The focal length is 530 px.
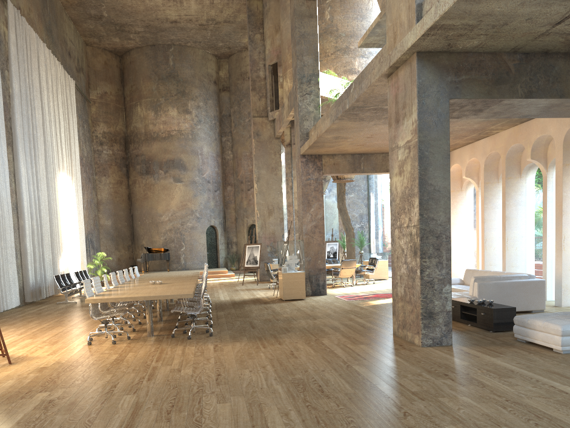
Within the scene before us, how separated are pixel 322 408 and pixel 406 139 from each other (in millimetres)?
4319

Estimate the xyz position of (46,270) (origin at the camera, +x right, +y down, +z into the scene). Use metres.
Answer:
(-7.63, 1.80, 16.90)

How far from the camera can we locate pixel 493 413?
420 cm

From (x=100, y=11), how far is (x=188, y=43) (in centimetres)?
498

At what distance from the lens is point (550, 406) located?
4.33 m

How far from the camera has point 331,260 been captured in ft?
62.6

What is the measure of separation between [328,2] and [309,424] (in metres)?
16.4

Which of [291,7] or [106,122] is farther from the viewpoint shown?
[106,122]

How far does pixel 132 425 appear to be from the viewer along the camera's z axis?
423cm

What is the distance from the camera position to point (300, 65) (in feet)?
49.1

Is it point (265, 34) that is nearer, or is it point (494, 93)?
point (494, 93)

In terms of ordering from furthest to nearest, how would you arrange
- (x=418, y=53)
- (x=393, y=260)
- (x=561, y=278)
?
(x=561, y=278) → (x=393, y=260) → (x=418, y=53)

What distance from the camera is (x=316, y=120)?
14.9 m

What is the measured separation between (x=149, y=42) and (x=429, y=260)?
941 inches

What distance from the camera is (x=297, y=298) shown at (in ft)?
44.7

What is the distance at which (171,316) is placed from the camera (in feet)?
37.4

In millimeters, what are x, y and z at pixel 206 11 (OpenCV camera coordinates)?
(-3362, -8593, 24391)

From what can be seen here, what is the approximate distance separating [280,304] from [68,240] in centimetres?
1091

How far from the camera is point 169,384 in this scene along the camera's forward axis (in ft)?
18.3

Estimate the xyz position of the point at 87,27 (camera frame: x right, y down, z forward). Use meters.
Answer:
(-8.92, -8.30, 25.50)

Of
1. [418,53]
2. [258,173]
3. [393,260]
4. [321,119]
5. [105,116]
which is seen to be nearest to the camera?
[418,53]

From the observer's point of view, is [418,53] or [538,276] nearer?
[418,53]

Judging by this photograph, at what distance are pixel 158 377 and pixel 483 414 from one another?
138 inches
